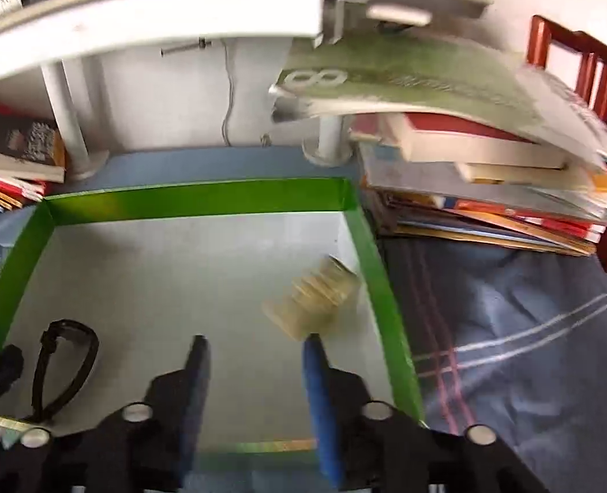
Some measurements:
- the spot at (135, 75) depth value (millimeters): 409
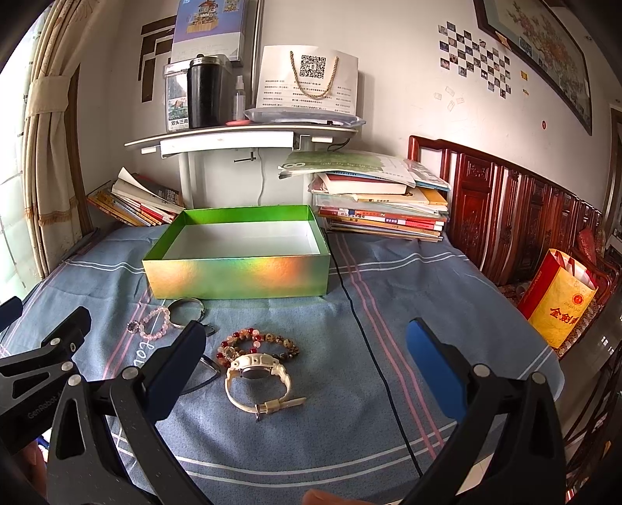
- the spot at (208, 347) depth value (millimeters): 262
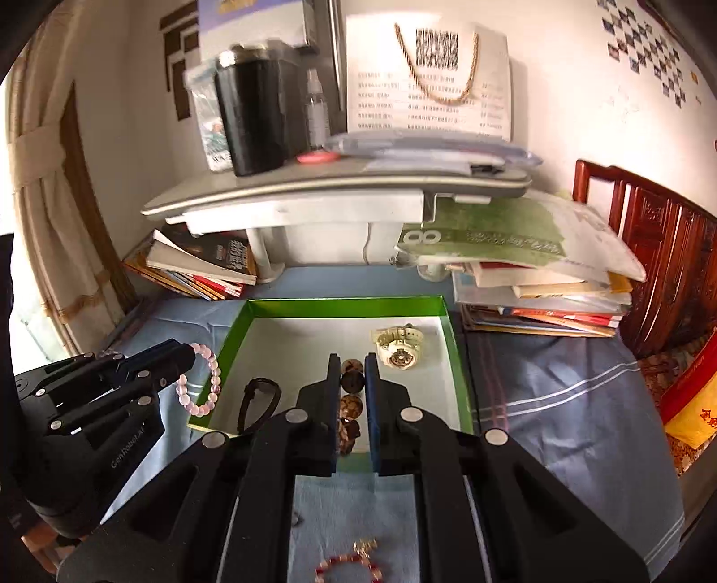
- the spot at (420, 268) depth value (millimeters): 536
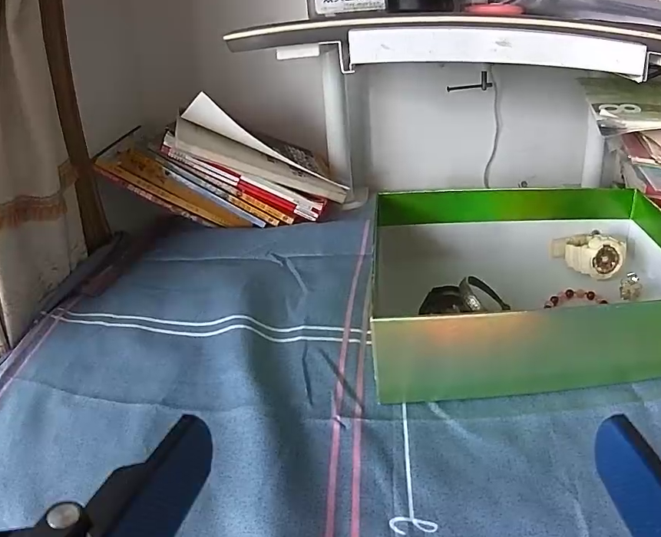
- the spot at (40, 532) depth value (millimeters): 61
